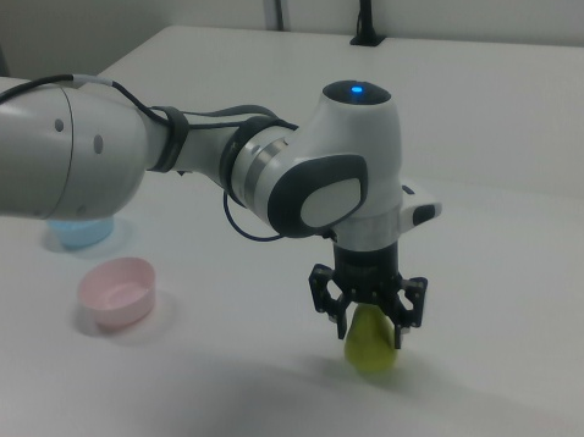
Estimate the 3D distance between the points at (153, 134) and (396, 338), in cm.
40.7
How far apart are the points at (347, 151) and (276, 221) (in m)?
0.10
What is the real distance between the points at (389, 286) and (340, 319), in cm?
9.3
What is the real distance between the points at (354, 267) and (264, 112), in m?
0.20
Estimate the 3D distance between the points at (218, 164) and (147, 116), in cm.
11.2
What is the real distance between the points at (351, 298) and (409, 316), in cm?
7.4
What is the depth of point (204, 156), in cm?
77.7
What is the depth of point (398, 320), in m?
0.89
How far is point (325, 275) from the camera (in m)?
0.90
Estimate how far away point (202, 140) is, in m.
0.77
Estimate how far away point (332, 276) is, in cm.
89.2
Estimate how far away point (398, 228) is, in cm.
81.4
